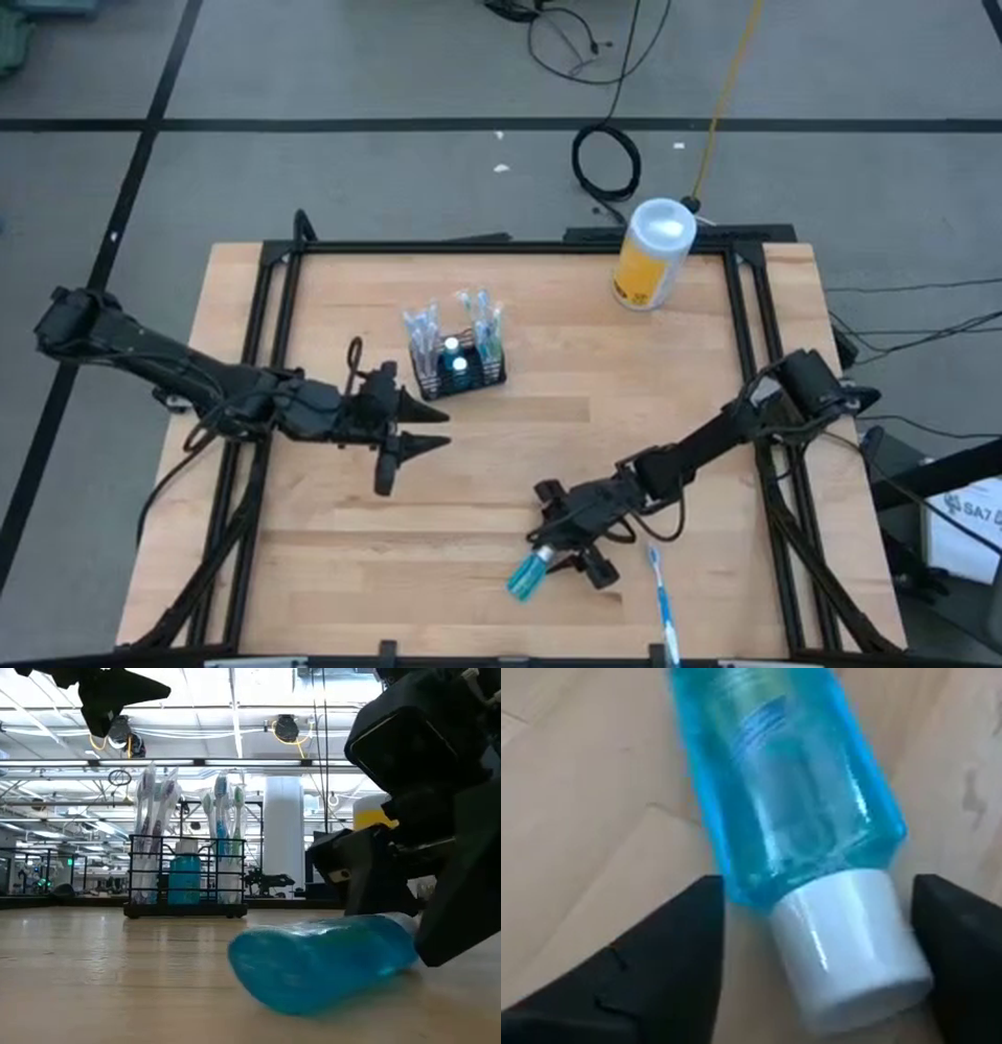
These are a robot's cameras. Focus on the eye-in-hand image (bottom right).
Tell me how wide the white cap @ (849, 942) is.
0.9 inches

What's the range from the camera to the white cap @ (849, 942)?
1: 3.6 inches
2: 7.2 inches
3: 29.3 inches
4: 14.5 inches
1

